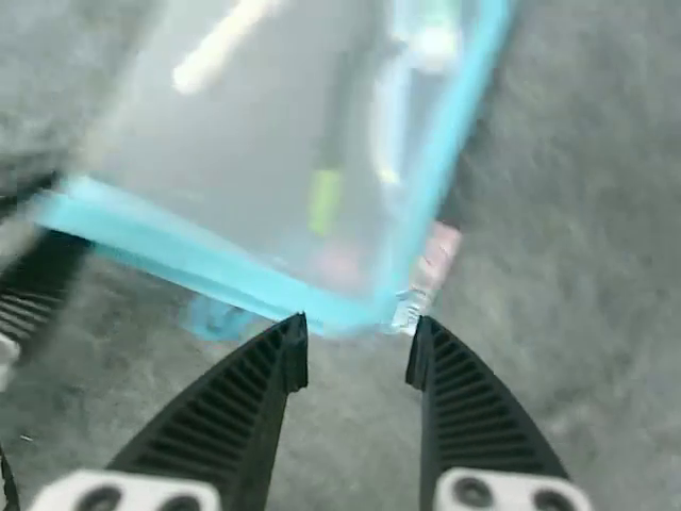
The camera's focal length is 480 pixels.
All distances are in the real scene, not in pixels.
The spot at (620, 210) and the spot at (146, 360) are twenty-six centimetres apart.
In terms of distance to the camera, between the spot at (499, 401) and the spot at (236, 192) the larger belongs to the spot at (236, 192).
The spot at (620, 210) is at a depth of twenty-five centimetres.
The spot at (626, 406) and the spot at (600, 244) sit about nine centimetres from each other.
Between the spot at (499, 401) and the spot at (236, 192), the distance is eighteen centimetres.
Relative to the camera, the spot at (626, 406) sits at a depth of twenty-seven centimetres.
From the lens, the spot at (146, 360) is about twenty-six centimetres away.
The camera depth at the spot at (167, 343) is twenty-six centimetres.
